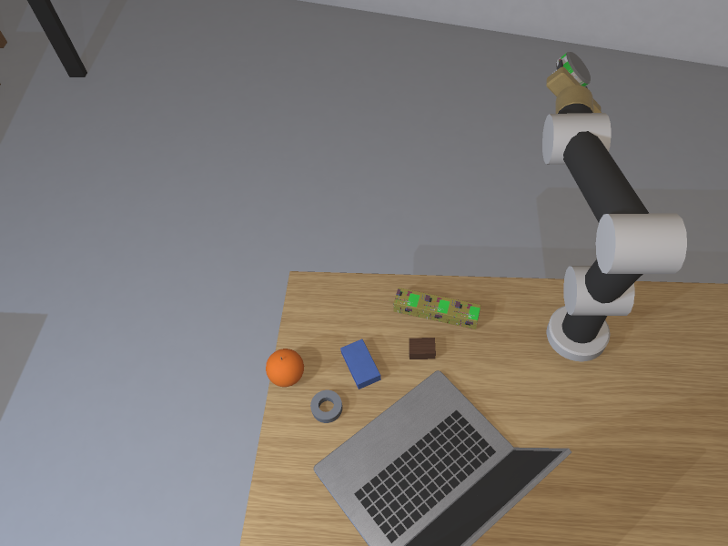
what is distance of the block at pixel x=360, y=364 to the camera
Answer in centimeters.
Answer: 126 centimetres.
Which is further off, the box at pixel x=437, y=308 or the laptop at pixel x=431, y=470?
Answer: The box.
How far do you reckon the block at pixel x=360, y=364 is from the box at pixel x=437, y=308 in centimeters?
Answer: 21 centimetres.
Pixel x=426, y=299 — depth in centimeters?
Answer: 133 centimetres.
